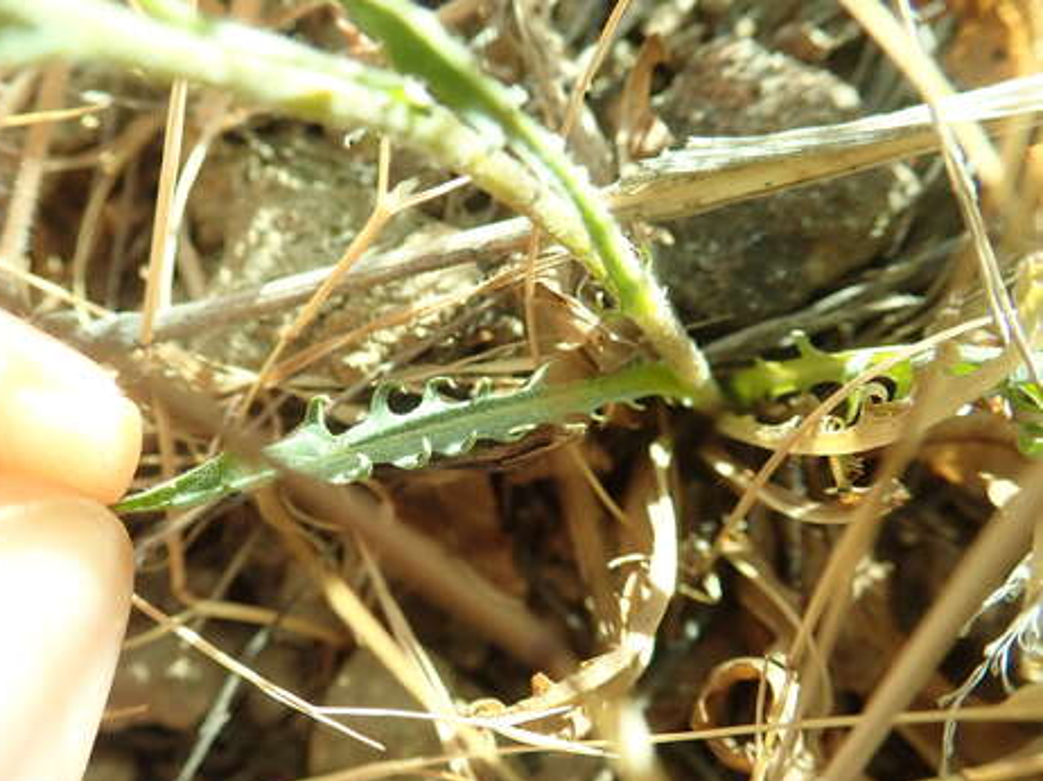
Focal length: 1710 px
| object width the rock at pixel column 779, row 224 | 2.0 cm. |
